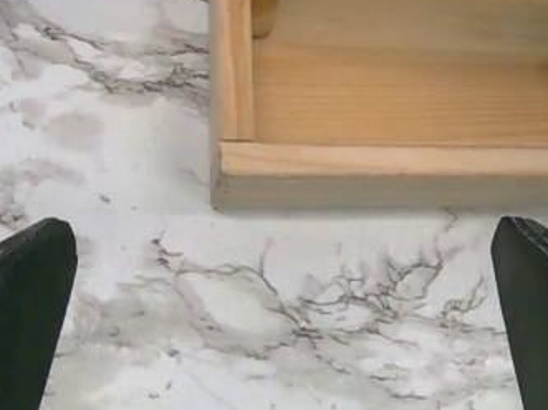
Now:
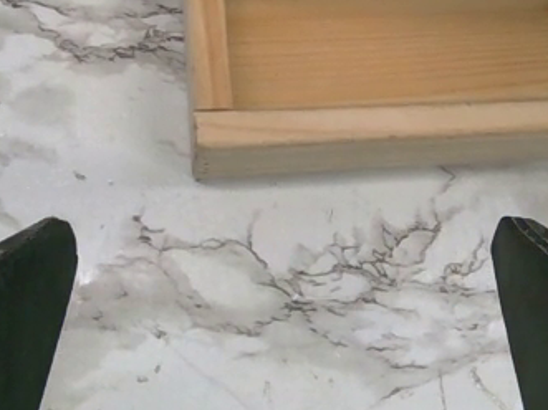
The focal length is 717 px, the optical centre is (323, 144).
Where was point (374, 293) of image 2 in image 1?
[378, 324]
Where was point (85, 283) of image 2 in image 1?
[104, 300]
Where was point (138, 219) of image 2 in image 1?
[157, 242]
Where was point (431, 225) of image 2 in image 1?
[433, 263]
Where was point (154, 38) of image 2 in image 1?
[181, 75]
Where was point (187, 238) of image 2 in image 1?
[203, 263]
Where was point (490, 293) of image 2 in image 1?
[488, 329]
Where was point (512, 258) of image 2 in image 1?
on the gripper
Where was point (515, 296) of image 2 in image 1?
on the gripper
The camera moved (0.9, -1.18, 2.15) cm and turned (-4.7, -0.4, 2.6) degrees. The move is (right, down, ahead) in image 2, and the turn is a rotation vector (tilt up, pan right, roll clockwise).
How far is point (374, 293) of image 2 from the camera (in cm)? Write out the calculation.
Match in image 1: (378, 324)
Lens distortion: small
Corrected for the turn = (378, 324) rotated by (4.7, 0.4, -2.6) degrees = (389, 260)
Disparity in y = 260 − 293 = -33 px
Pixels from centre = 260 − 144 = 116 px
Depth = (focal length × move down − pixels from centre × move ahead) ÷ disparity = (717 × (-1.18) − 116 × 2.15) ÷ (-33) = (-846.06 − 249.4) ÷ (-33) = -1095.46 ÷ (-33) = 33.2 cm
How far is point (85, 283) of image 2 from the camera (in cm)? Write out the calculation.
Match in image 1: (104, 300)
Lens distortion: small
Corrected for the turn = (104, 300) rotated by (4.7, 0.4, -2.6) degrees = (119, 249)
Disparity in x = 119 − 85 = 34 px
Pixels from centre = 119 − 323 = -204 px
Depth = (focal length × move right − pixels from centre × move ahead) ÷ disparity = (717 × 0.9 − (-204) × 2.15) ÷ 34 = (645.3 − (-438.6)) ÷ 34 = 1083.9 ÷ 34 = 31.9 cm
